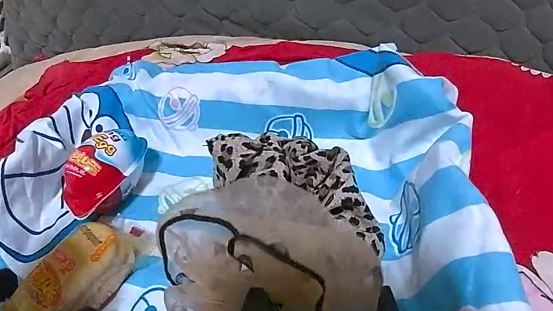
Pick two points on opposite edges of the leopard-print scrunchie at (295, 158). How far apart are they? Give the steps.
Real size ≈ 8.8 cm
Edges: (210, 138), (369, 207)
Size in pixels = √((369 - 210)² + (207 - 138)²) = 173 px
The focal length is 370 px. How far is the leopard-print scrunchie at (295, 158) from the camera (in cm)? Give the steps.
Depth = focal length · real size / size in pixels = 370 · 8.8 / 173 = 18.8 cm
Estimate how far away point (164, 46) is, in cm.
39.9
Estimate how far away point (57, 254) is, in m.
0.161
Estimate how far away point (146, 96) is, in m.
0.256
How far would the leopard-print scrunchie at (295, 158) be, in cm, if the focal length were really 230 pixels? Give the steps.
Depth = focal length · real size / size in pixels = 230 · 8.8 / 173 = 11.7 cm
